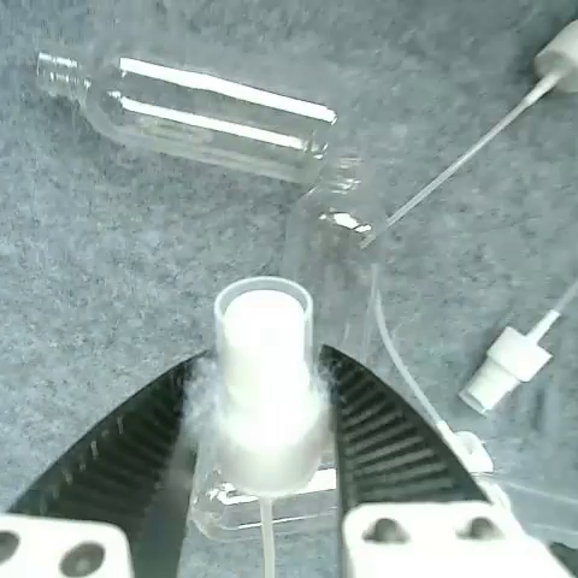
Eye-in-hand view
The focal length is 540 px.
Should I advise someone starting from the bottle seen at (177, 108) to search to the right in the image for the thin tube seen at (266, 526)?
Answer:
Yes
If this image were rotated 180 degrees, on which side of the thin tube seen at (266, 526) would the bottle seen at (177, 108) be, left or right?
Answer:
Right
